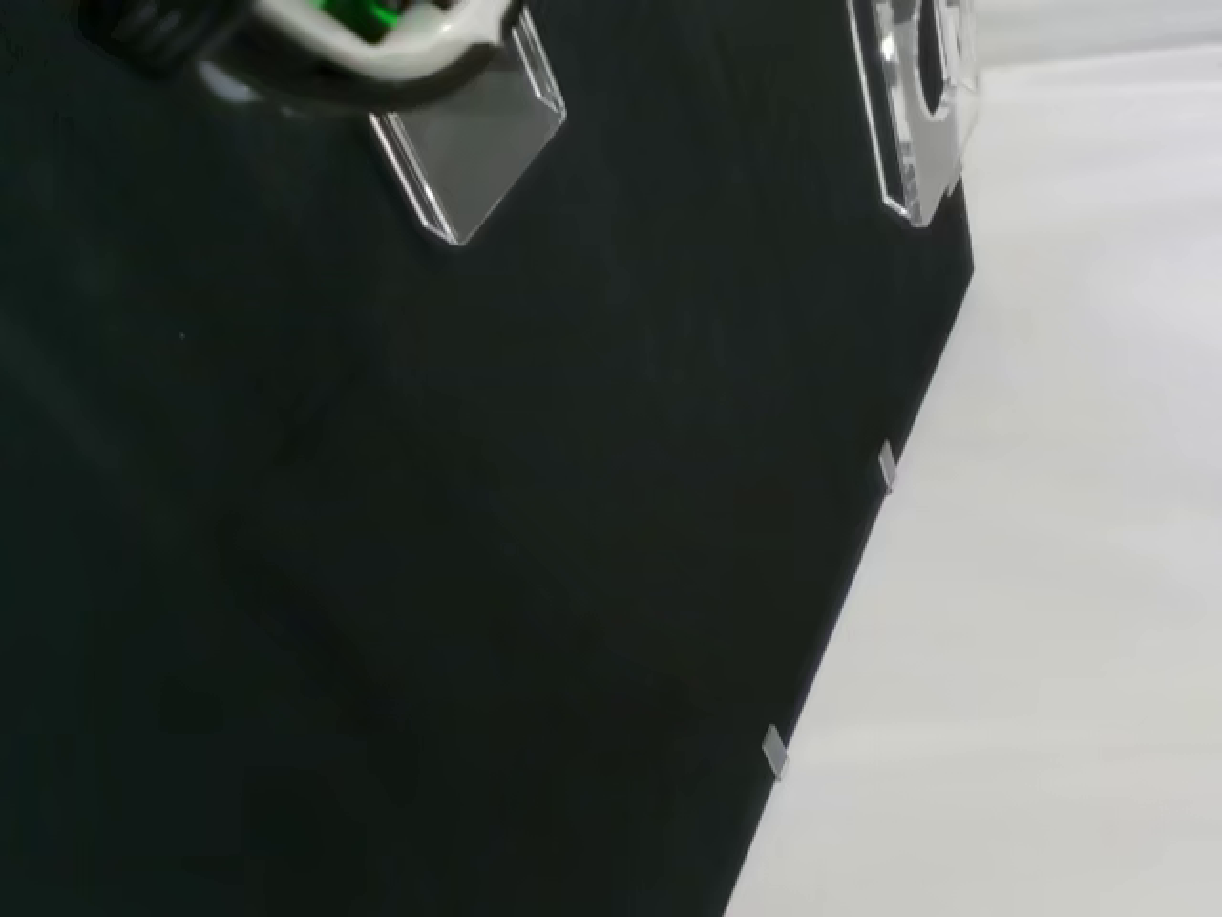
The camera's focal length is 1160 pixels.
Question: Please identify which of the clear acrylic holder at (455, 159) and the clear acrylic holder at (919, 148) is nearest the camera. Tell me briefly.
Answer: The clear acrylic holder at (919, 148).

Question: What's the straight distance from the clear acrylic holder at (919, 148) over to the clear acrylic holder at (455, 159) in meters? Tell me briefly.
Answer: About 0.184 meters, straight-line.

